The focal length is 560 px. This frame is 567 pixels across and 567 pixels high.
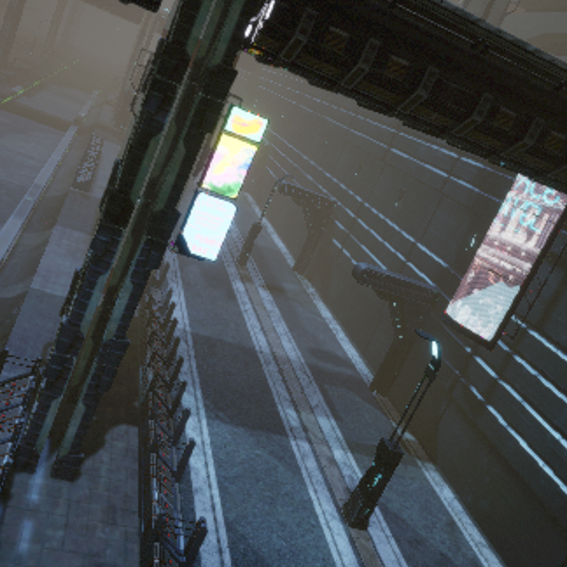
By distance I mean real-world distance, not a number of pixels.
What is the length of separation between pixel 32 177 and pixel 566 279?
29.1 metres

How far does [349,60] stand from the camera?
408 inches

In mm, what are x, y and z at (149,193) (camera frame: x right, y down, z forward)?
(-3266, -2219, 13173)

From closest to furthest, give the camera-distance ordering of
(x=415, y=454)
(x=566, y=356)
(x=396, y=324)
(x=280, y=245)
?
(x=566, y=356), (x=415, y=454), (x=396, y=324), (x=280, y=245)

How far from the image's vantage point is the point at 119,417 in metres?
15.6

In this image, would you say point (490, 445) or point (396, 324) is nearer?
point (490, 445)

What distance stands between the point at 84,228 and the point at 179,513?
16.7 metres

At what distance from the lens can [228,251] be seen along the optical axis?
32716 millimetres

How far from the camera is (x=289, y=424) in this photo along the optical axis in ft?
62.7

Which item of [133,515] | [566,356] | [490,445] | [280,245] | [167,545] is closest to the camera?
[167,545]

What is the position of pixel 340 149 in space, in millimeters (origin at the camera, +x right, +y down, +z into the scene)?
(3557, -8702, 35289)

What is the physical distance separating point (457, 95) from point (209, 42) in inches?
217

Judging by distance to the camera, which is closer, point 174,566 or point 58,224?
point 174,566

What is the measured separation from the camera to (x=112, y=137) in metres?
48.0

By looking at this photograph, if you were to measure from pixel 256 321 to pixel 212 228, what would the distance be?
14.3 m

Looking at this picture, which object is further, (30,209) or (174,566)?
(30,209)

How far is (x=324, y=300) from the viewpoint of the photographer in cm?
3204

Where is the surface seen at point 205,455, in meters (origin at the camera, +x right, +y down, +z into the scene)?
(-2.18, 4.54, 15.88)

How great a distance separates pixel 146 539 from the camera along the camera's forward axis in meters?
12.2

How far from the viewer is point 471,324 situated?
20.8 m

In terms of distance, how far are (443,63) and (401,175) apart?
57.6ft

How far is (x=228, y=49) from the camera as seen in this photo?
32.1 ft

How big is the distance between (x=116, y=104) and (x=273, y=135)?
22735 mm
